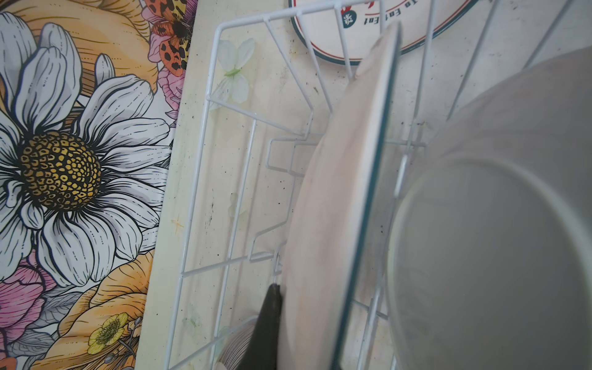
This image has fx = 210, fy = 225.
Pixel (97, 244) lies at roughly 13.2 in from the camera.
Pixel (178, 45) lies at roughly 14.9 in from the camera.
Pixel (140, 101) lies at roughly 13.5 in from the camera.
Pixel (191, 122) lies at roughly 14.0 in from the camera.
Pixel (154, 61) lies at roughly 13.8 in from the camera.
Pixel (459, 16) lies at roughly 6.4 in from the camera.
